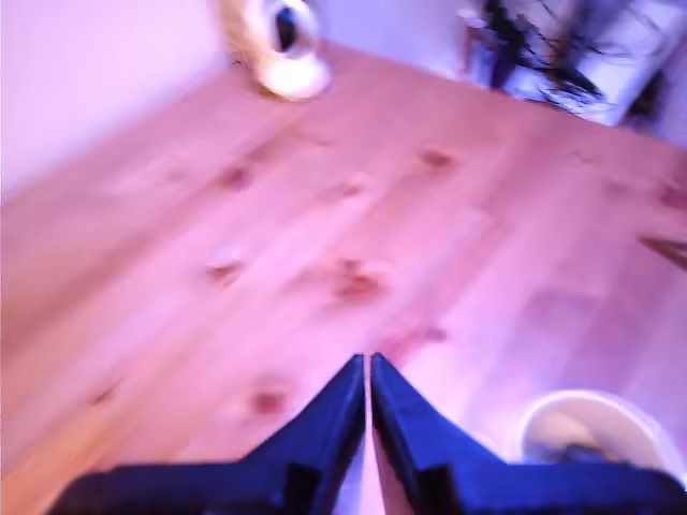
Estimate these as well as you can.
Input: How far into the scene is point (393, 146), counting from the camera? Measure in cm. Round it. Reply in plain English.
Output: Point (393, 146) is at a depth of 57 centimetres.
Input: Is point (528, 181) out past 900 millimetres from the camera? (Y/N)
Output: N
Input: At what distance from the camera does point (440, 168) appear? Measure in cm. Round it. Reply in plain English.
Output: The estimated depth of point (440, 168) from the camera is 54 centimetres.
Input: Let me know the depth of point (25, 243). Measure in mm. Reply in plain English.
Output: The camera sees point (25, 243) at a depth of 530 millimetres.
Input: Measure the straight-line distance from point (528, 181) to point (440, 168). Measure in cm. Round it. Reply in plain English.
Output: distance from point (528, 181) to point (440, 168) is roughly 9 centimetres
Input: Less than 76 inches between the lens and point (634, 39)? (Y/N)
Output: Y
